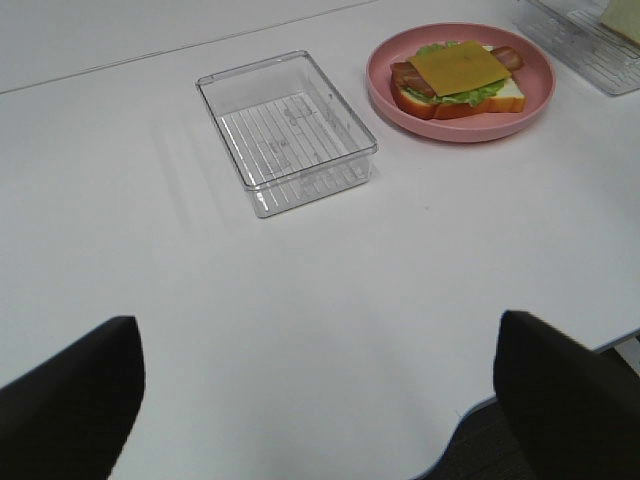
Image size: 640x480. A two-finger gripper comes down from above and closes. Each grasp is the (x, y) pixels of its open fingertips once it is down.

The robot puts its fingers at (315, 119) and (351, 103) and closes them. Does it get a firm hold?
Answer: Yes

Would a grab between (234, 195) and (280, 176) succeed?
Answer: No

